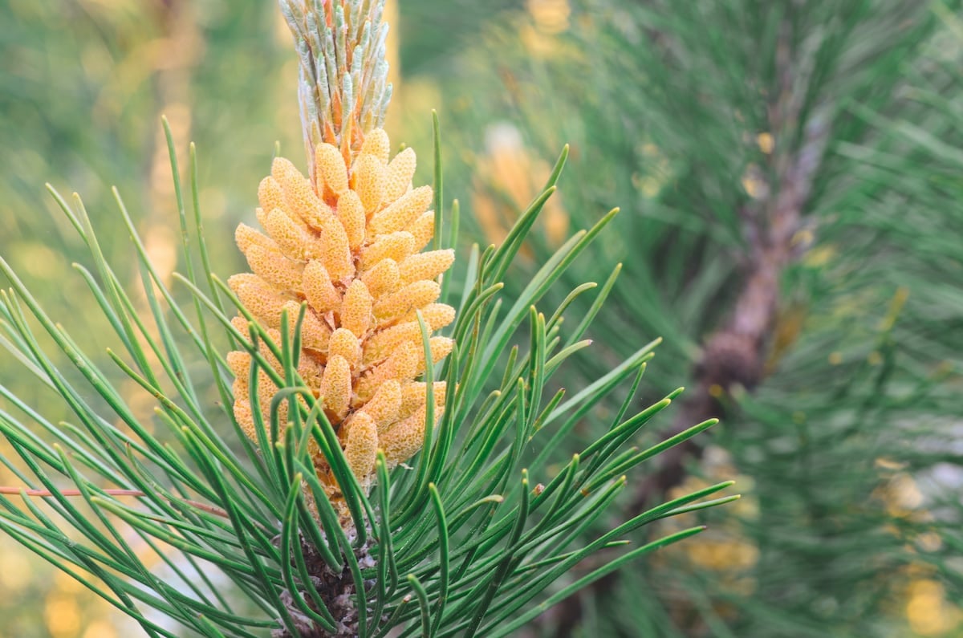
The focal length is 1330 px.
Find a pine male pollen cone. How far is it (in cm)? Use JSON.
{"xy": [348, 300], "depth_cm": 18.7}
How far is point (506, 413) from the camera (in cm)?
18.7
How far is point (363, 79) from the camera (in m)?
0.190
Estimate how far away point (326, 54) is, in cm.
18.5
